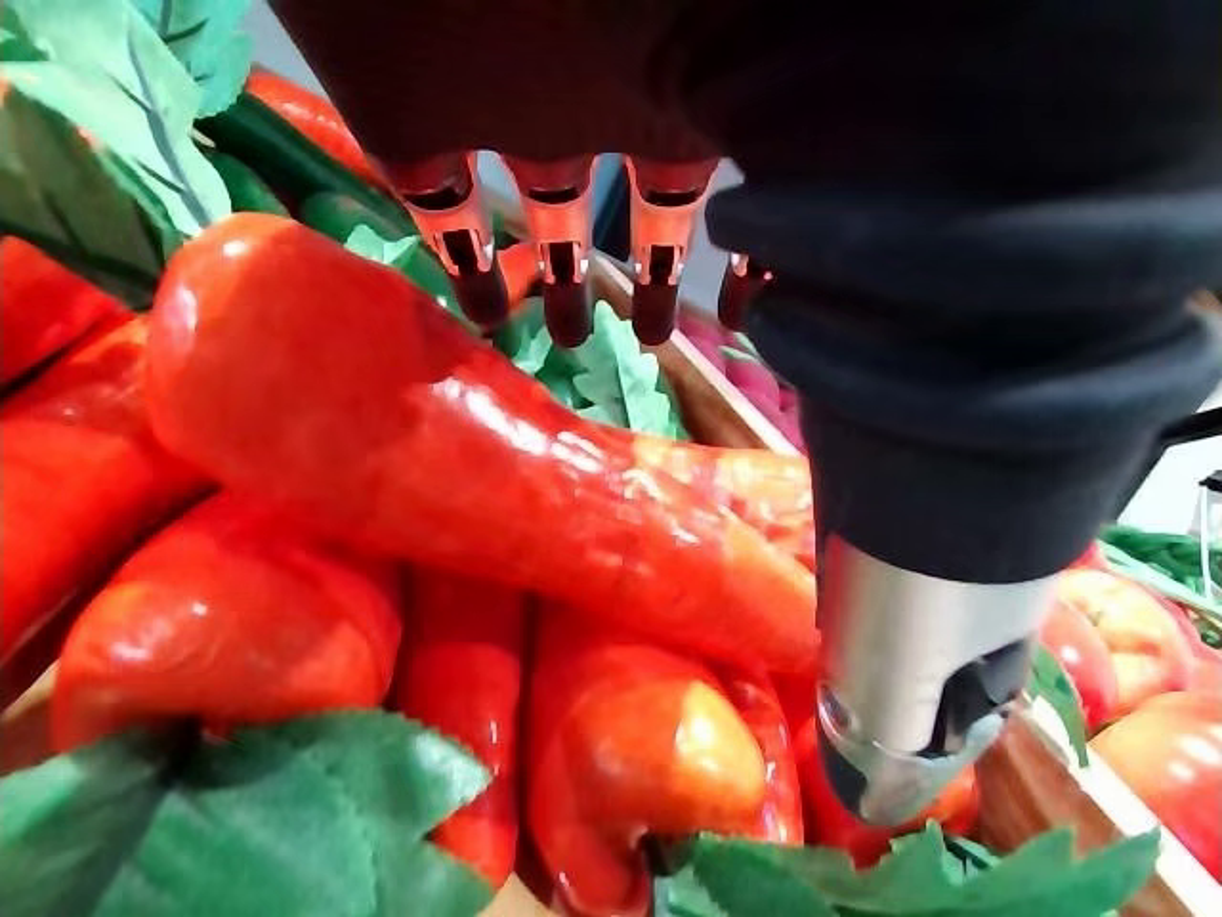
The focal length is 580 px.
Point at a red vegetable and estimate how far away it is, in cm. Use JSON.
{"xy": [235, 619], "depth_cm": 9.5}
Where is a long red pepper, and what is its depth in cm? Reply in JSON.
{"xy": [312, 377], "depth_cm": 9.7}
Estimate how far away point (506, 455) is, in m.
0.114
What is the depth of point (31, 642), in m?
0.101
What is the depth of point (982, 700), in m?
0.077
